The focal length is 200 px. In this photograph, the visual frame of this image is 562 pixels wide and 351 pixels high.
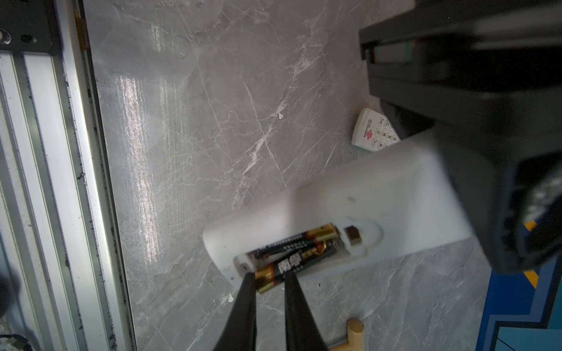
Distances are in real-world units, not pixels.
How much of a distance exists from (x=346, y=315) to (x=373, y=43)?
40.0cm

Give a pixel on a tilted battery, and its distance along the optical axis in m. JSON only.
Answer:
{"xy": [293, 263], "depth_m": 0.096}

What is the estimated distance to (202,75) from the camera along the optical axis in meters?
0.225

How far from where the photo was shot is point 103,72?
0.201 m

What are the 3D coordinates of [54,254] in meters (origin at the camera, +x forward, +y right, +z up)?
(0.216, -0.242, -0.087)

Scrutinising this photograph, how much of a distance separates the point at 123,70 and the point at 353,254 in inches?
10.30

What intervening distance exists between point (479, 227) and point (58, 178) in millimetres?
330

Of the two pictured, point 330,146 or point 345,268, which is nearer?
point 345,268

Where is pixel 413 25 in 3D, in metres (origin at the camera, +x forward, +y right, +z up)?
(0.062, 0.044, 0.043)

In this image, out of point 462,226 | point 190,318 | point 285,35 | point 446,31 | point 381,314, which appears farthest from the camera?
point 381,314

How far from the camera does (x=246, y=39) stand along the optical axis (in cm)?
23.1

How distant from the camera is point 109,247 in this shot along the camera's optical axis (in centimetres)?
23.0

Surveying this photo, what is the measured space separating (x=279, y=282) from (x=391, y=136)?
26.4cm

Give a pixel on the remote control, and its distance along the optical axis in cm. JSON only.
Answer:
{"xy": [380, 194], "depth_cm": 7.4}

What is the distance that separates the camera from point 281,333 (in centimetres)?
31.5

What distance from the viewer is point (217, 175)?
0.248 metres

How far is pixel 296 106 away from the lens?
10.24 inches

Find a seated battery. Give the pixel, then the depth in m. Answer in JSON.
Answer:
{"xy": [285, 243], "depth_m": 0.092}

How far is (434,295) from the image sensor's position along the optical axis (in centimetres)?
40.6

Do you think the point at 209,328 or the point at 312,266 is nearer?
the point at 312,266
